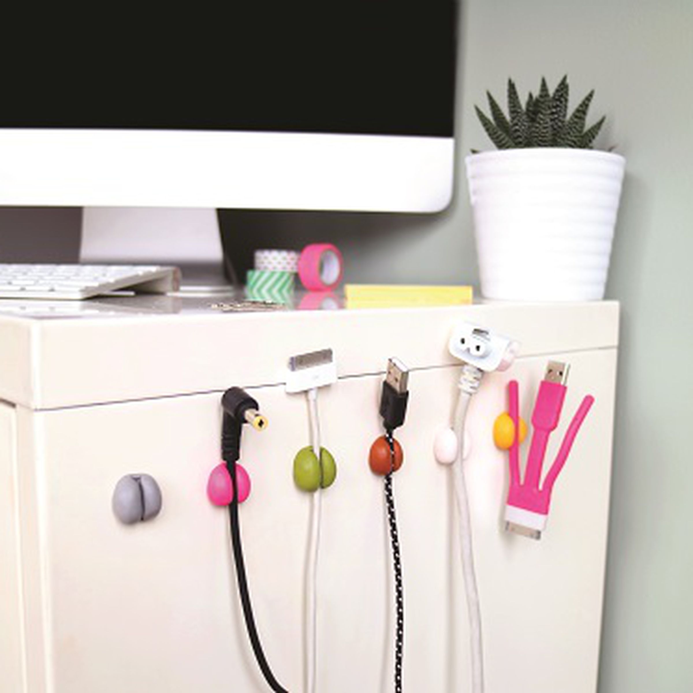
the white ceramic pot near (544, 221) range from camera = 957 mm
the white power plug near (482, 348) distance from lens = 846 mm
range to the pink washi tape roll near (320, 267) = 1106 mm
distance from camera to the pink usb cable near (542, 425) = 903 mm
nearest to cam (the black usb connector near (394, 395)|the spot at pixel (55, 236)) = the black usb connector near (394, 395)
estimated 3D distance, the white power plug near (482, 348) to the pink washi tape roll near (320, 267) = 290 mm
